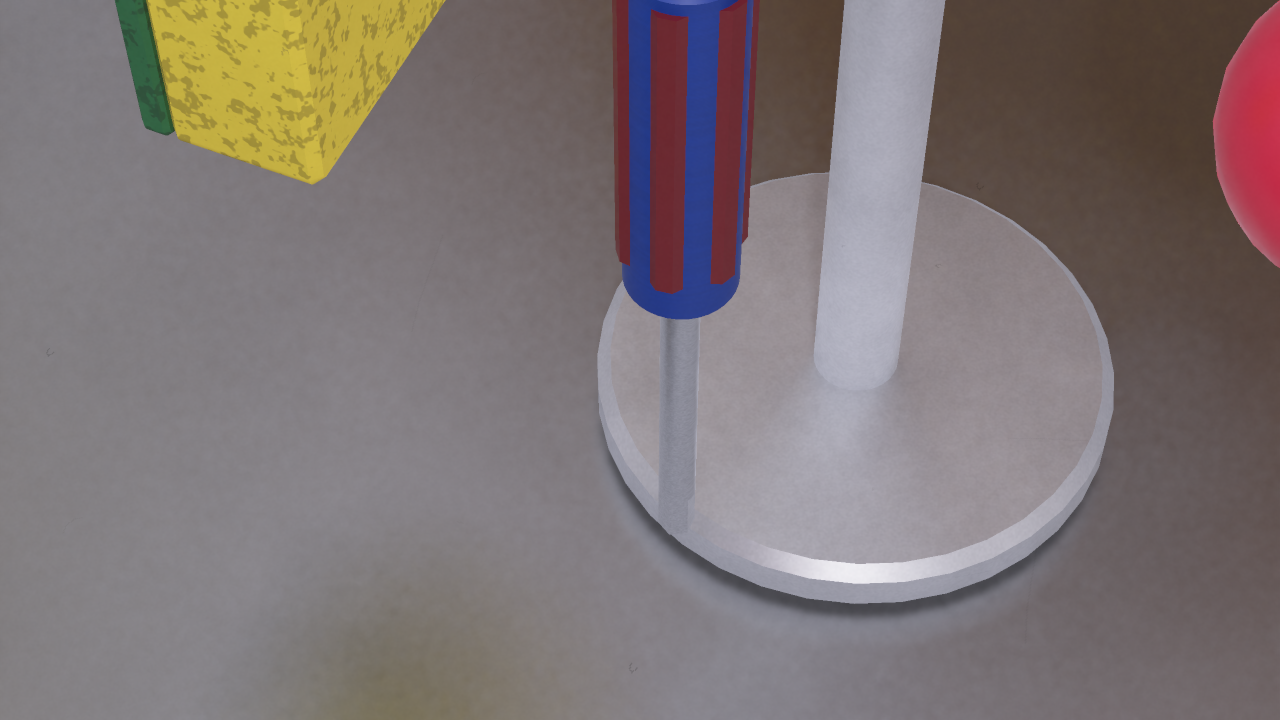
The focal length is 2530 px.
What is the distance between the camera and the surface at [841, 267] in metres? 0.533 meters
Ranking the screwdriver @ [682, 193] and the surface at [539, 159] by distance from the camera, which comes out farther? the surface at [539, 159]
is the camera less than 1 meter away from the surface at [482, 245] yep
